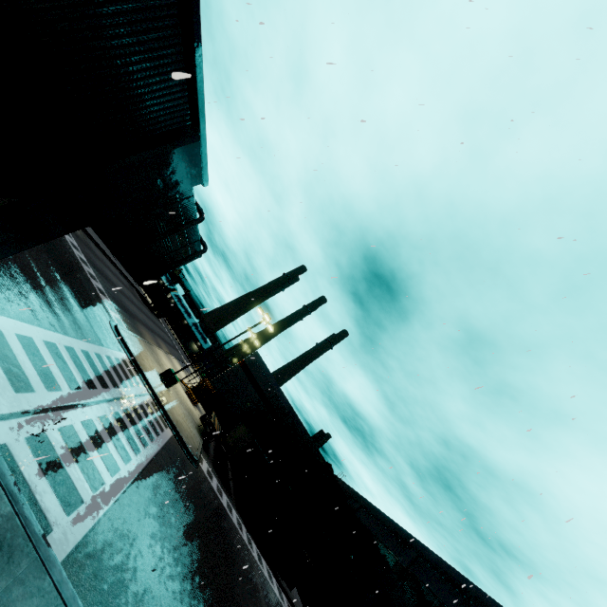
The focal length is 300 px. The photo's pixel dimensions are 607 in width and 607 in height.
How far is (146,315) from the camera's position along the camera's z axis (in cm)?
4706

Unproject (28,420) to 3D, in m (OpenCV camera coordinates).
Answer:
(-6.17, 2.63, 6.82)

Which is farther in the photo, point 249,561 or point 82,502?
point 249,561

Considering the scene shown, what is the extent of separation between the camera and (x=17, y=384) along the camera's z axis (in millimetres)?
7172

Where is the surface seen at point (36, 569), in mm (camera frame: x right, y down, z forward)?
(-4010, 3996, 4559)

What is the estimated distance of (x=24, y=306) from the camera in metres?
9.78

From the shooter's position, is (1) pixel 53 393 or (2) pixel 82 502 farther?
(1) pixel 53 393

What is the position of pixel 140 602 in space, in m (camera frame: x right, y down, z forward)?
(-3.67, 6.76, 6.86)

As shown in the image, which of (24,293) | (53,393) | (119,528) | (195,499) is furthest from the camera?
(195,499)

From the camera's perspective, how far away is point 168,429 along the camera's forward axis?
60.8ft

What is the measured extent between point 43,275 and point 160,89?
13935 millimetres

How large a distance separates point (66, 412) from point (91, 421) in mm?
1280

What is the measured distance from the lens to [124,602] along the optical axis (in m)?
6.37

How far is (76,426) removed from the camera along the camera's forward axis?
28.2 ft

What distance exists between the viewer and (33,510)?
18.1ft

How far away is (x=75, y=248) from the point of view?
23516 millimetres

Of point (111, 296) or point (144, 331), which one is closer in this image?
point (111, 296)

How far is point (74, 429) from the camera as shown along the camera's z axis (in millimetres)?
8414

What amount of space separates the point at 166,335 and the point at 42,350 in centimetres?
5786

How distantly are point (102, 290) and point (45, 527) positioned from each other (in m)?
22.6

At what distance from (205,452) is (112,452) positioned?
18460 millimetres

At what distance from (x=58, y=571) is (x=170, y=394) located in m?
21.2

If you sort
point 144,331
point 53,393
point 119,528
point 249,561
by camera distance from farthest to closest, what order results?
point 144,331
point 249,561
point 53,393
point 119,528
